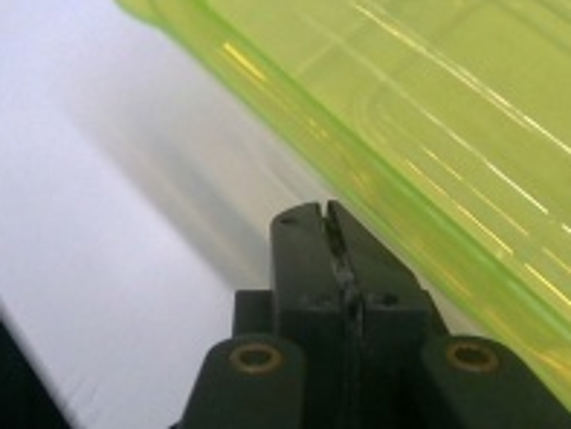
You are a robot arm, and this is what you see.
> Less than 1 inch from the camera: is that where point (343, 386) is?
no
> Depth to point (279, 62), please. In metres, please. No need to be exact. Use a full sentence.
The range from the camera to point (279, 62) is 0.16 metres.
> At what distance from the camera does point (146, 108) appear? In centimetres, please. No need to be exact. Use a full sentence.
Point (146, 108) sits 15 centimetres from the camera.
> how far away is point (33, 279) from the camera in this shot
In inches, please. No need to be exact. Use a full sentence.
Point (33, 279) sits 6 inches from the camera.
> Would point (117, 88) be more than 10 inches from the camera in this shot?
no
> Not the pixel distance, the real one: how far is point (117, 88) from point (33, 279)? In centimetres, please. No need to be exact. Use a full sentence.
The segment joining point (117, 88) and point (33, 279) has a length of 5 centimetres.
